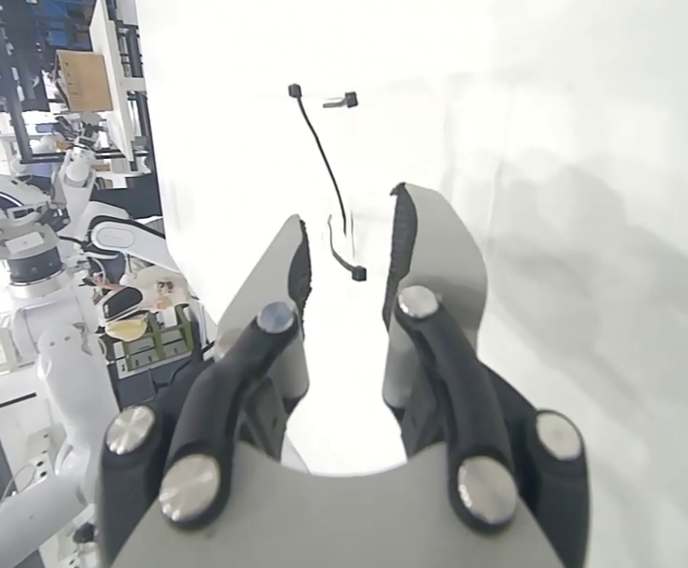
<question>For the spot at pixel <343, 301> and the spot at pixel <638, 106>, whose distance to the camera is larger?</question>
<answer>The spot at pixel <343, 301>.</answer>
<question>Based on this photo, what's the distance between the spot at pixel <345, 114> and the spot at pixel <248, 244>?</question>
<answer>Approx. 197 millimeters.</answer>
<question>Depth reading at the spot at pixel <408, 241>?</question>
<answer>Approx. 105 millimeters.</answer>
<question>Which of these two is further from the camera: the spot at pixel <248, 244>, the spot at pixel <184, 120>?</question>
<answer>The spot at pixel <184, 120>.</answer>
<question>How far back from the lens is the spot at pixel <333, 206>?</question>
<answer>Approx. 223 millimeters.</answer>
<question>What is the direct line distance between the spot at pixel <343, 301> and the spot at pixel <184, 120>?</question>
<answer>Approx. 378 millimeters.</answer>
